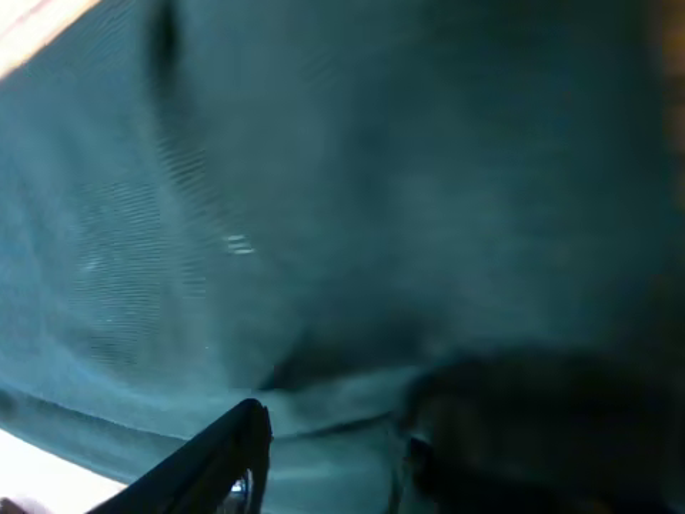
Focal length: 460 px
How far forward along the approach axis does the dark fabric seen at (291,200) sit relative to the gripper's fingertips in cm?
2 cm.
up or down in the cam view to aim at the dark fabric seen at (291,200)
Up.
Which way to the dark fabric seen at (291,200) from the tool tip, left or right?
Left.
